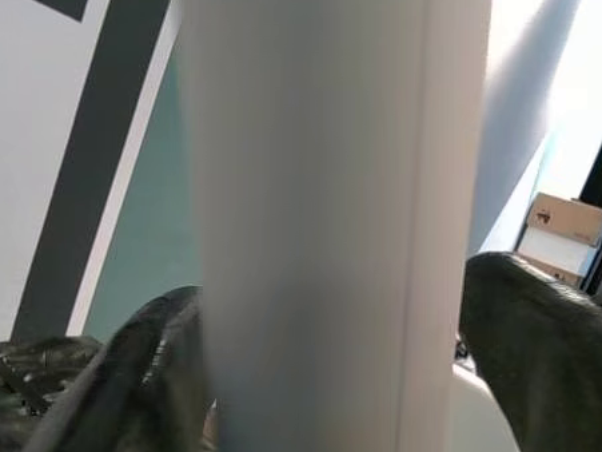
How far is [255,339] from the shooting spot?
0.223 feet

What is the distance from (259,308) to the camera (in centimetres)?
6.6

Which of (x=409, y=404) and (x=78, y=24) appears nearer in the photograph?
(x=409, y=404)

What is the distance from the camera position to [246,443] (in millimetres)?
74

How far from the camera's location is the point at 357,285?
0.062 meters

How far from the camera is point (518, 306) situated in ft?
0.267

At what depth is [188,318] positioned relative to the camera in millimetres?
79

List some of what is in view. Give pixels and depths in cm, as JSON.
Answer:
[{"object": "leg", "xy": [327, 225], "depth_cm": 6.1}]

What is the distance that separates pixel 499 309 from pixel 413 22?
0.159 ft

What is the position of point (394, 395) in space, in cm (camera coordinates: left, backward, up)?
(-1.2, -6.8, -2.1)

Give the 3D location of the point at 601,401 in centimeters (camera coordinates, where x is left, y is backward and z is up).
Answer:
(-3.5, -6.3, -2.0)

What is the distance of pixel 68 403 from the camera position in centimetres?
6.5

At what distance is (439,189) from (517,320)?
0.098ft

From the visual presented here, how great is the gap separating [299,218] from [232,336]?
20 mm

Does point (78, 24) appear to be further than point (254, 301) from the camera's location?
Yes

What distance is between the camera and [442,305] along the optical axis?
68mm
